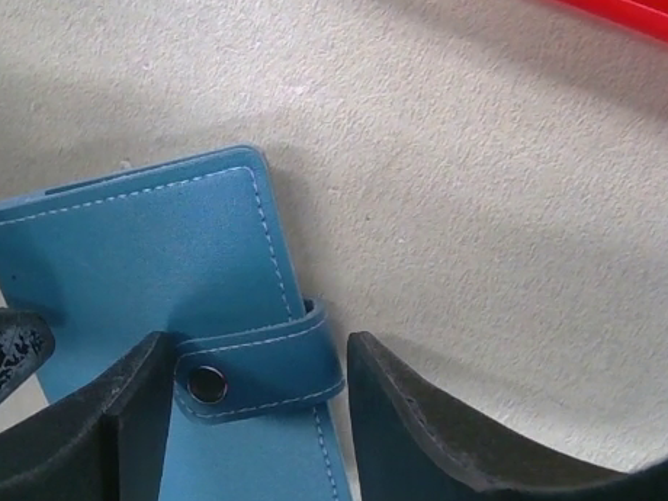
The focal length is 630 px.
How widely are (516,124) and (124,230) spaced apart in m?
0.09

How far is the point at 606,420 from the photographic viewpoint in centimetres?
16.5

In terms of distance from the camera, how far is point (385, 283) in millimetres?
158

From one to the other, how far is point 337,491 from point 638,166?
0.10m

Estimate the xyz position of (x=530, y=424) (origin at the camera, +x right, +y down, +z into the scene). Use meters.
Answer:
(0.050, 0.045, 0.167)

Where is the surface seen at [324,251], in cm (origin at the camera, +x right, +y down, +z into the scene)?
(-0.3, 0.0, 15.7)

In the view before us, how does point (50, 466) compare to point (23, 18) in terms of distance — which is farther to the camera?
point (23, 18)

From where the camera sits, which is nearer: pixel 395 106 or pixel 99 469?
pixel 99 469

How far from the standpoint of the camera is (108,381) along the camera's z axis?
105 mm

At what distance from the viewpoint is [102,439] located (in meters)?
0.08

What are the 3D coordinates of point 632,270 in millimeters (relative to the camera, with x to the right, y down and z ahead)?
(68, 5, 151)

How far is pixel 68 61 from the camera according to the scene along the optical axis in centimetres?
14.7

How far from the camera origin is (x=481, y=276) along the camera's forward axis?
15.5 cm

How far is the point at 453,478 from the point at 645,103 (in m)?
0.10

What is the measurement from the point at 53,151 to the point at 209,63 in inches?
1.86

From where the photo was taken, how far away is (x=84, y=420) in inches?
3.41

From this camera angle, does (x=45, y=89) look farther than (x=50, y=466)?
Yes

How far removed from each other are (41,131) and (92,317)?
4.9 cm

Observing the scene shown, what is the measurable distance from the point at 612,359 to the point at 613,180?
4.4cm

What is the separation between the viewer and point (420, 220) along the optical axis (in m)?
0.15

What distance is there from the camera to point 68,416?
8.8 centimetres
